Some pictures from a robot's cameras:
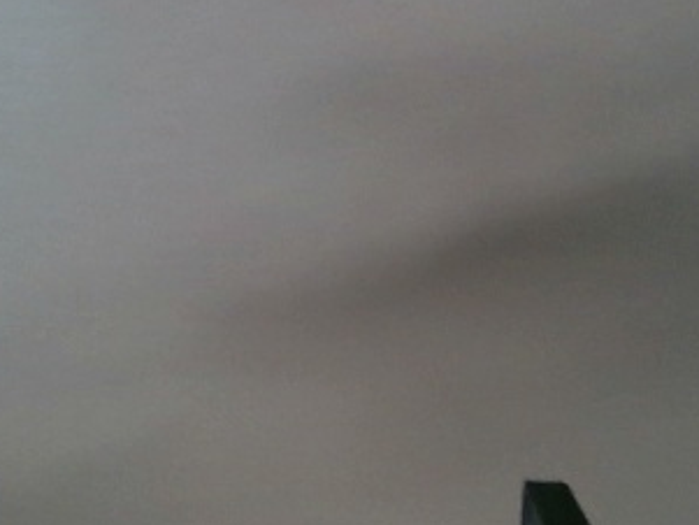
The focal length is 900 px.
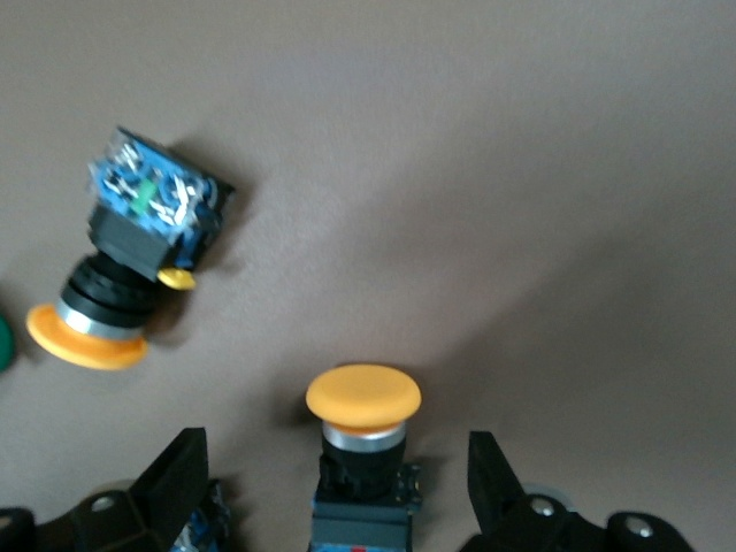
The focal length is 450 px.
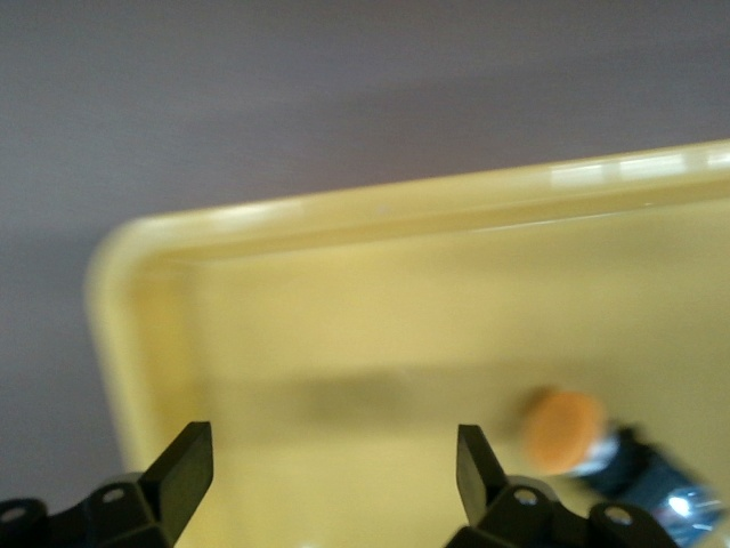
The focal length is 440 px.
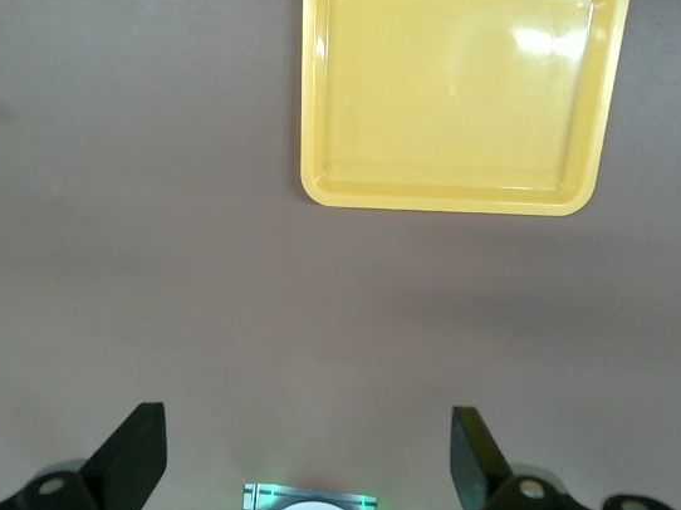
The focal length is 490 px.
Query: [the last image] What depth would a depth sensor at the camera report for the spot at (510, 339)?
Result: 63.2 centimetres
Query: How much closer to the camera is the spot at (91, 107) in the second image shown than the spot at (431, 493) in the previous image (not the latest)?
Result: 5.4 centimetres
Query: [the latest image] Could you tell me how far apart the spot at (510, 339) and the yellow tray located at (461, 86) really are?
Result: 32.6 centimetres
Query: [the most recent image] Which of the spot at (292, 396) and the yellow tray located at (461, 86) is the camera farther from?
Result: the spot at (292, 396)
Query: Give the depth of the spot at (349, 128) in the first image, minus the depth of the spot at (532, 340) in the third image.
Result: 10.6 centimetres
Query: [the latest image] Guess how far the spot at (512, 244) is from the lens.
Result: 59.3 centimetres
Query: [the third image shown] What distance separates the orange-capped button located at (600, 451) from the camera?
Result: 18.4 centimetres
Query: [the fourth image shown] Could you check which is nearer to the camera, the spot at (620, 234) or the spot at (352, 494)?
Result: the spot at (620, 234)
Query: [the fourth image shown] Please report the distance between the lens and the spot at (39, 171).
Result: 57.9 centimetres
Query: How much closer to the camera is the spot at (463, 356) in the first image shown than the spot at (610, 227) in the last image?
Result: 24.8 centimetres
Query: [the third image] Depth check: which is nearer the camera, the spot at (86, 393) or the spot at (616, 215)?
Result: the spot at (616, 215)
